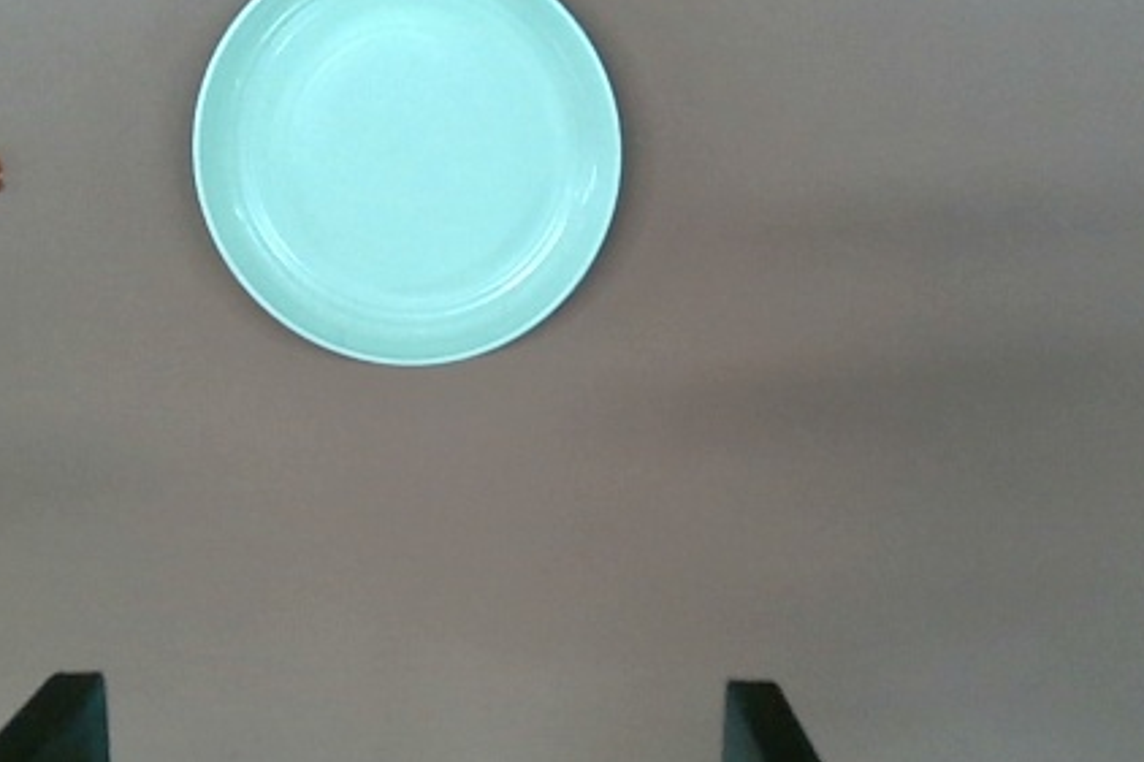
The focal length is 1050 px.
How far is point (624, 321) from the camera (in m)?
0.536
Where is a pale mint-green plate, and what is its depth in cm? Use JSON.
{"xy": [407, 128], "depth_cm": 50.3}
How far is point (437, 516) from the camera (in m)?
0.567
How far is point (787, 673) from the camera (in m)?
0.597
